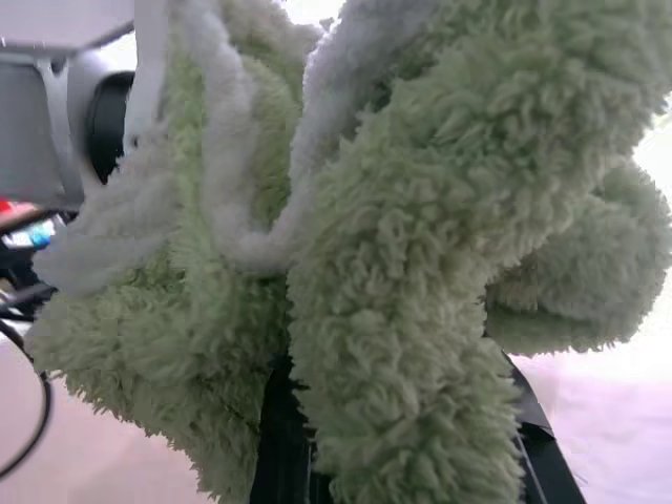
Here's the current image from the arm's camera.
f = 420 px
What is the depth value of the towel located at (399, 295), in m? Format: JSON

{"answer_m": 0.055}

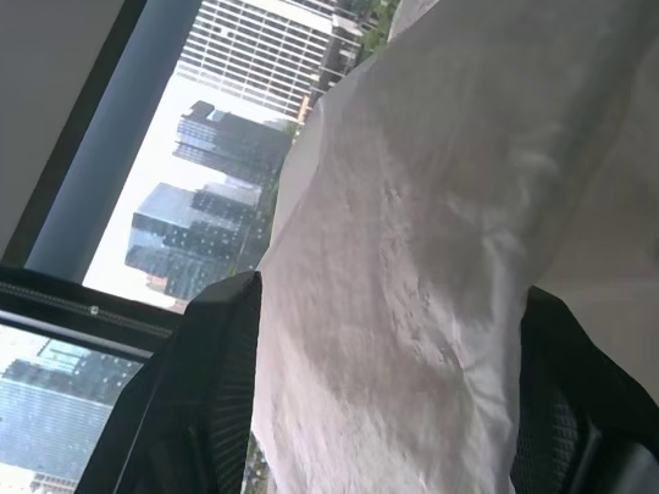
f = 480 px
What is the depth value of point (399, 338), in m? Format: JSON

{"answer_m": 0.095}

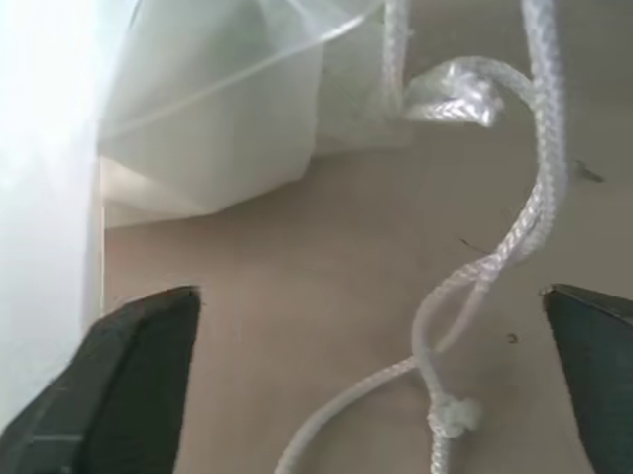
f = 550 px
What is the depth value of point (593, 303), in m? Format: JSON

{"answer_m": 0.085}

